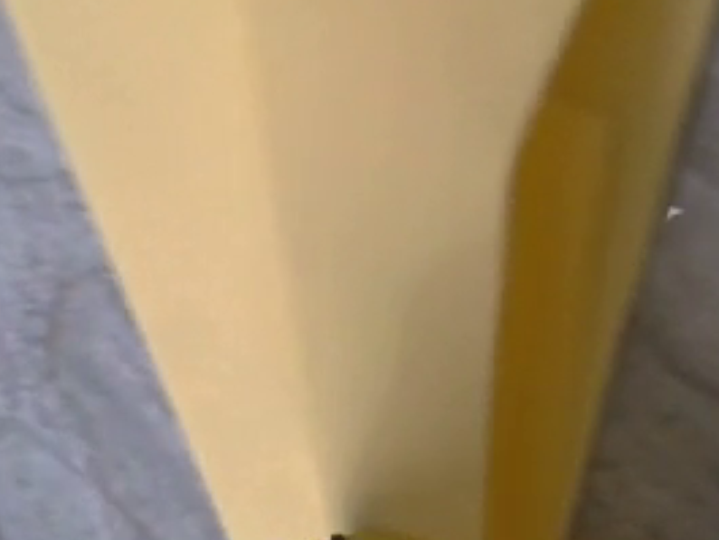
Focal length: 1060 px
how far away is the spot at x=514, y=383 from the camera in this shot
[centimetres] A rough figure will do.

9 centimetres

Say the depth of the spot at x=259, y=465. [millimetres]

112 millimetres

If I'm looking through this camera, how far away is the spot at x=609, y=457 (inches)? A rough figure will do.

3 inches

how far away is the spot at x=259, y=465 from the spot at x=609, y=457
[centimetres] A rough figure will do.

4 centimetres

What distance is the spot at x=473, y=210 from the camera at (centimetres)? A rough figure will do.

8 centimetres

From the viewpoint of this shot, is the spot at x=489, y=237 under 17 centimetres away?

Yes

